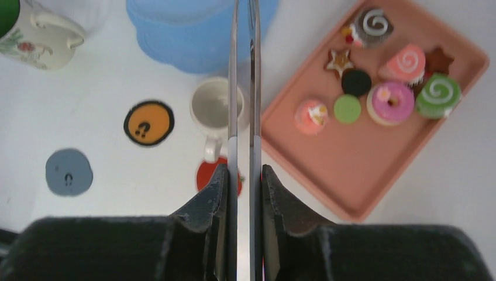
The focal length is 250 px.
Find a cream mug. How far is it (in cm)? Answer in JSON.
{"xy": [42, 36], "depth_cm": 39.2}
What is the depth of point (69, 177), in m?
0.45
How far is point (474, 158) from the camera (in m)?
0.42
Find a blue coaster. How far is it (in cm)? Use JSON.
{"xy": [69, 174], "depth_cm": 44.6}
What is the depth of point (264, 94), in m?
0.45
